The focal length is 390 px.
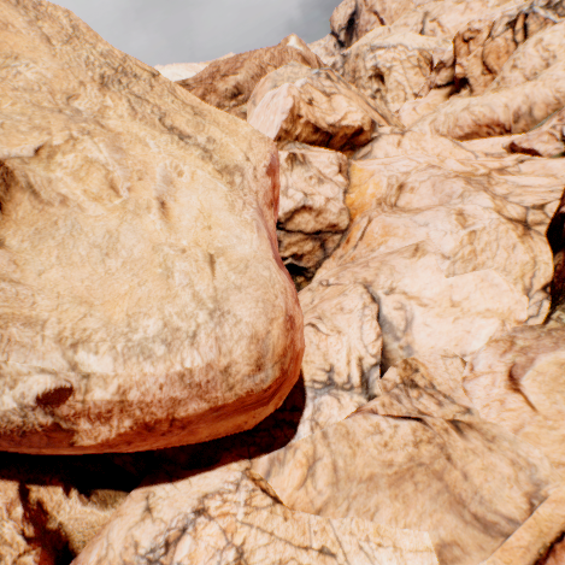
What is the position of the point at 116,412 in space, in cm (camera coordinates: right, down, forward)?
(-193, 151, 443)

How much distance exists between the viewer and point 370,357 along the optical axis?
9901 mm

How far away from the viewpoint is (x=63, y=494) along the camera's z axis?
7619 millimetres

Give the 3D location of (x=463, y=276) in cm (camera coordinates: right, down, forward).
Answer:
(494, -17, 1067)

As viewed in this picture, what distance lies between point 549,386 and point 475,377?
1.51 metres

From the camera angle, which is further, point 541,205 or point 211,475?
point 541,205

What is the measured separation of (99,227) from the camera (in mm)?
5849

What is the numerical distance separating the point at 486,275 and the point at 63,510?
1136cm

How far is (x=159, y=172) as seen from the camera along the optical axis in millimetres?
7371

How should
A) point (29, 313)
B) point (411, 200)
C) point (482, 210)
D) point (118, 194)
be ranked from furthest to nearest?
point (411, 200)
point (482, 210)
point (118, 194)
point (29, 313)

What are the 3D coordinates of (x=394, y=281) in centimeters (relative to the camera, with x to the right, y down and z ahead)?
(314, -4, 1090)

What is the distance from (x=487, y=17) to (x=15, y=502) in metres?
45.2

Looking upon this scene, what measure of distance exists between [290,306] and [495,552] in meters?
6.32

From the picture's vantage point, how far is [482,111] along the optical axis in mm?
16697

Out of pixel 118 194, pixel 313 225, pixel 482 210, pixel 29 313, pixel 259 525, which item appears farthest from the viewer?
pixel 313 225

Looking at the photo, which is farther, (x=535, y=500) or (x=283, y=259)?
(x=283, y=259)

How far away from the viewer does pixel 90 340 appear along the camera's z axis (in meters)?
4.32

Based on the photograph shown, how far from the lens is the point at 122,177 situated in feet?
22.0

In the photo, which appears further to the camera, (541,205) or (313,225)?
(313,225)

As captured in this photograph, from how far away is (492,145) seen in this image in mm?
16573

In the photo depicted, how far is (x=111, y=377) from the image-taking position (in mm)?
4238

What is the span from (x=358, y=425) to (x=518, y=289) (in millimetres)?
5921

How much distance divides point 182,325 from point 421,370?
7293 millimetres
